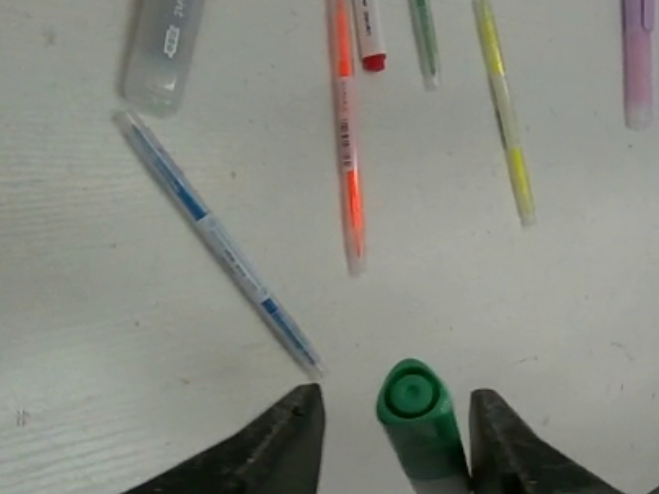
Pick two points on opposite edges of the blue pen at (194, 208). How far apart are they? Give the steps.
Physical span ≈ 15.3 cm
Opposite edges: (123, 113), (319, 375)
Span in pixels = sqrt((319 - 123)^2 + (375 - 113)^2) = 327 px
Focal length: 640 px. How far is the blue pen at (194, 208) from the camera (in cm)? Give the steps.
Distance = focal length * physical span / span in pixels = 640 * 15.3 / 327 = 29.9 cm
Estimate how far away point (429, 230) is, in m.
0.384
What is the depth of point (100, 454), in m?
0.271
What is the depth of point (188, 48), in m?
0.275
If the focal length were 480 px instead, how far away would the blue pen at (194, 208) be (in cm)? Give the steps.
Distance = focal length * physical span / span in pixels = 480 * 15.3 / 327 = 22.5 cm
